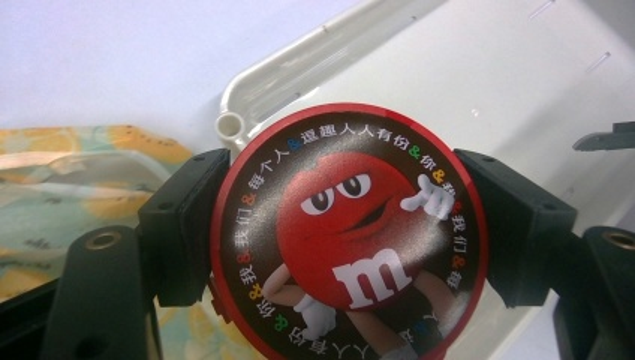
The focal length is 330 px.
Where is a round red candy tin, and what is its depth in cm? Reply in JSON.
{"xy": [349, 239], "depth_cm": 8.2}
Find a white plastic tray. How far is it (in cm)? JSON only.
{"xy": [508, 71], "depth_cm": 25.5}
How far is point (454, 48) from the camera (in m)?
0.253
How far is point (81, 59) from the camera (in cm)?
21.5
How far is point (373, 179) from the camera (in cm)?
8.4
